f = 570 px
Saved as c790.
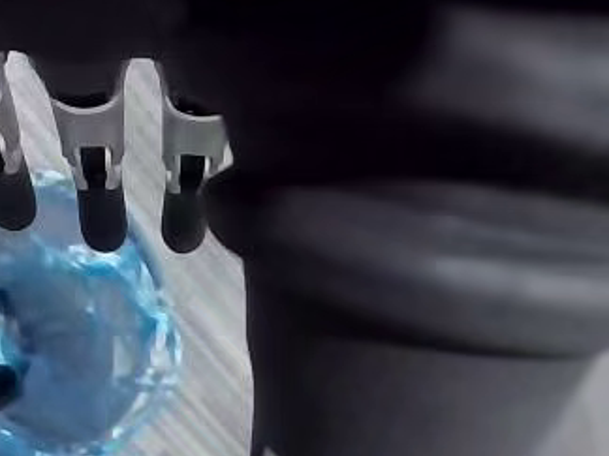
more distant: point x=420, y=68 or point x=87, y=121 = point x=87, y=121
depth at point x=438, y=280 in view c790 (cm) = 6
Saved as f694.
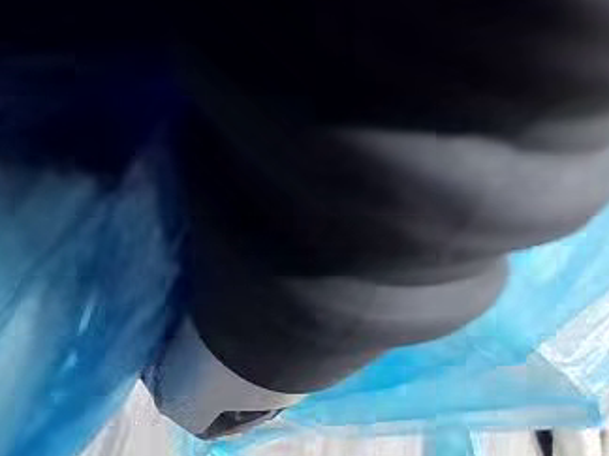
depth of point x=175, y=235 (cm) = 8
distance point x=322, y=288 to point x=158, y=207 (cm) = 3
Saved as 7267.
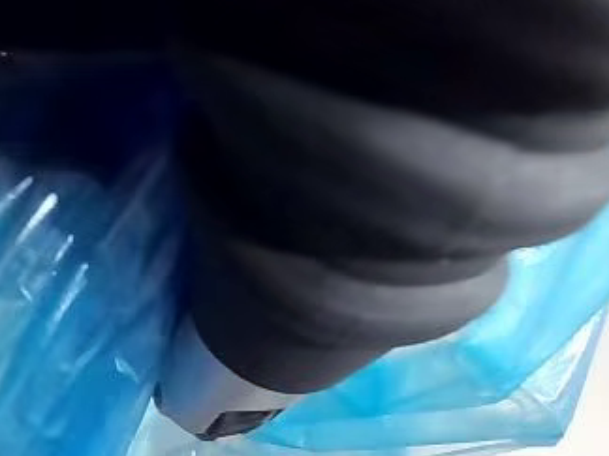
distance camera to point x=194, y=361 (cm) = 8
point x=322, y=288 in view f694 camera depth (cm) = 6
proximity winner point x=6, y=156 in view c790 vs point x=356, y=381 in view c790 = point x=356, y=381 in view c790
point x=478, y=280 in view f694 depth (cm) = 7
